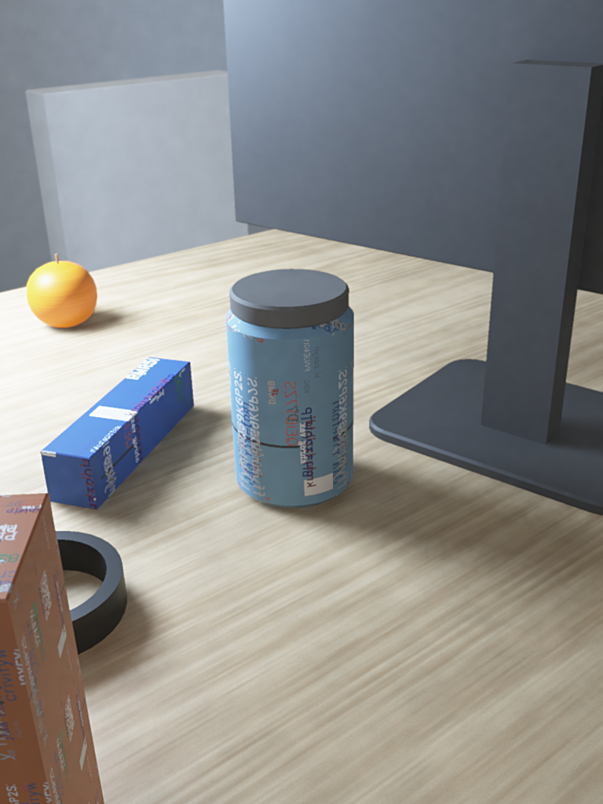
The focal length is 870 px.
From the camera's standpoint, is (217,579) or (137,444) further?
(137,444)

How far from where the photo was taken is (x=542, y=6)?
1.881ft

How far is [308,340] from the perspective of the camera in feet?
1.807

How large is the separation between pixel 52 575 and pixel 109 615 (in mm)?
189

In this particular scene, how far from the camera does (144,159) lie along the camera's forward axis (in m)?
2.376

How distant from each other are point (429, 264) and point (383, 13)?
473 millimetres

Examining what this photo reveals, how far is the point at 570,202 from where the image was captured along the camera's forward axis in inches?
22.95

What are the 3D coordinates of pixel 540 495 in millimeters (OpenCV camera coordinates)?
(170, 66, 620)

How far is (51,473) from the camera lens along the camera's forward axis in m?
0.613

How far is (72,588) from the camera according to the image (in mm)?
539

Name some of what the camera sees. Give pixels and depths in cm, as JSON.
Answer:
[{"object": "jar", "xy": [291, 385], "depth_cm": 56.3}]

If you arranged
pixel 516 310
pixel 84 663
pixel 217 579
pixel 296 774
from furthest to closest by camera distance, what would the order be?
pixel 516 310 > pixel 217 579 > pixel 84 663 > pixel 296 774

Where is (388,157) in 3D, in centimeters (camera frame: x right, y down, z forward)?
(6.8, -19.3, 68.9)

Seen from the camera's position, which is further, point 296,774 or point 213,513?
point 213,513

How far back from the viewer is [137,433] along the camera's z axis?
66.1 cm

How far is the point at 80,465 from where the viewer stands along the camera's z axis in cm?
60.2

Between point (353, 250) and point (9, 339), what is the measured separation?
18.44 inches

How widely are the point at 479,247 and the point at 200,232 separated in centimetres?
198.8
